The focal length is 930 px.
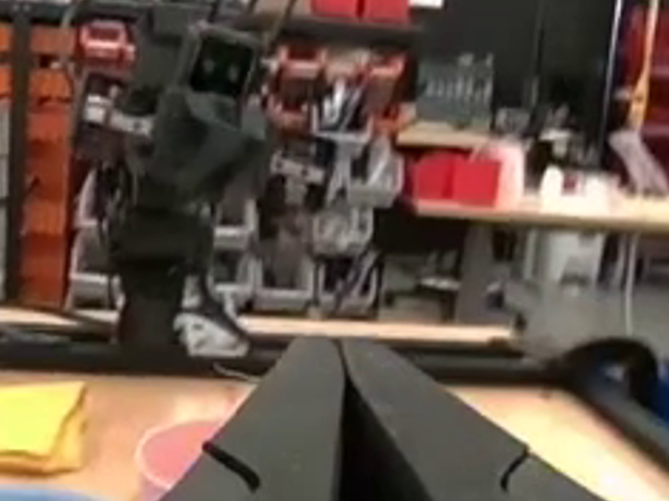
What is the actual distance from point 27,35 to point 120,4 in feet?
1.083

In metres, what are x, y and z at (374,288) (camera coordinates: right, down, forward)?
(0.099, 0.101, 2.516)

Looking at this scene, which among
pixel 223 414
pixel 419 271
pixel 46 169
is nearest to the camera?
pixel 223 414

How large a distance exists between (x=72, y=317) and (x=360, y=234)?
1583 millimetres

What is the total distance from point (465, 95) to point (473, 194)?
167.6 centimetres

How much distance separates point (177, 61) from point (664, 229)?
2154 mm

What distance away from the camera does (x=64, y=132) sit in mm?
2454

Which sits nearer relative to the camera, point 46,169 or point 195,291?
point 195,291

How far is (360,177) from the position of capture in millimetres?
2379

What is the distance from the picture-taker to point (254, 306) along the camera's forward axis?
232.8cm

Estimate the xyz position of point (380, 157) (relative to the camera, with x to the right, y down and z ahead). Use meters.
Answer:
(0.109, -0.238, 2.387)

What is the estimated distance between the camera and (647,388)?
2.805ft

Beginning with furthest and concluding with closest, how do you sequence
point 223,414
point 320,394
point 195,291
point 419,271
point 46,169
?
1. point 419,271
2. point 46,169
3. point 195,291
4. point 223,414
5. point 320,394

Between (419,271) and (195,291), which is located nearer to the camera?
(195,291)

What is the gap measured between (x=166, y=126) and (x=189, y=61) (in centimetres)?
7.4

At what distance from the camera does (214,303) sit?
0.799 metres

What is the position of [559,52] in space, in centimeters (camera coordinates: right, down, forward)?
(99.7, -89.4, 425.3)

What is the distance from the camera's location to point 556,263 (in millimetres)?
4197

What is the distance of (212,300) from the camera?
79.6cm

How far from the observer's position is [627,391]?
84.2 centimetres

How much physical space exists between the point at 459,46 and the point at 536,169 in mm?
1471

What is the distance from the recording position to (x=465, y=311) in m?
2.901
